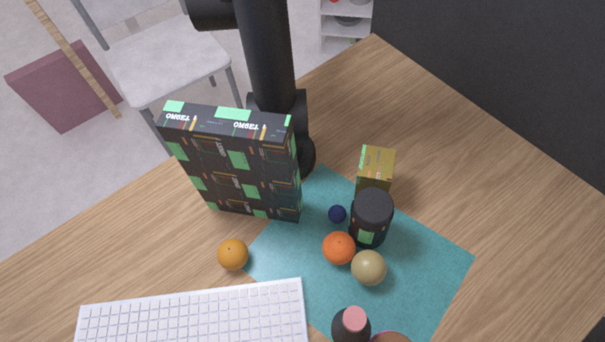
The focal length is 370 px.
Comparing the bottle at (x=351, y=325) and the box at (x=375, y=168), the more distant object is the box.
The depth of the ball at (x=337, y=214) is 0.753 meters.
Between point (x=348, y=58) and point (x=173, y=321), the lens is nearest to point (x=173, y=321).
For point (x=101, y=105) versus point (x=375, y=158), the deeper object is point (x=101, y=105).
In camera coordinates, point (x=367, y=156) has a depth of 0.726 meters.
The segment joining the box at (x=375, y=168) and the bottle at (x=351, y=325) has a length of 0.327 meters.
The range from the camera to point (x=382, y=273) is 0.671 meters.
